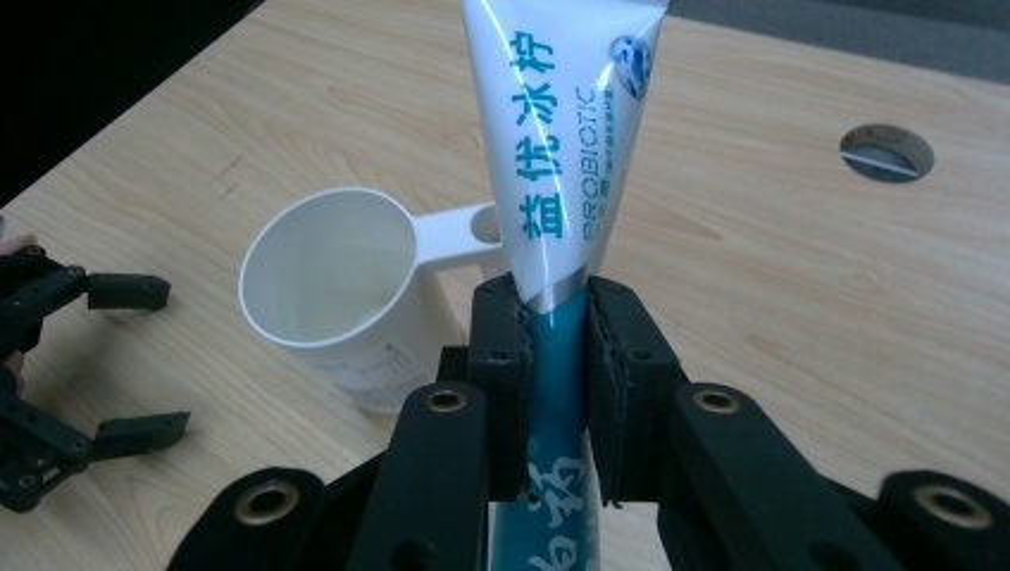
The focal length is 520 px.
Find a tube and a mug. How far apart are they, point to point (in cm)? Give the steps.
Tube: at (560, 179), depth ≈ 9.0 cm
Mug: at (339, 291), depth ≈ 25.8 cm
Gap across the image ≈ 9.4 cm
Depth gap = 25.8 − 9.0 = 16.8 cm
Total distance = √(gap across the image² + depth gap²) = √(9.4² + 16.8²) = 19.3 cm
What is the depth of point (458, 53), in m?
0.424
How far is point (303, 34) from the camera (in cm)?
47.1
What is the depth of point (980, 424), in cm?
22.9
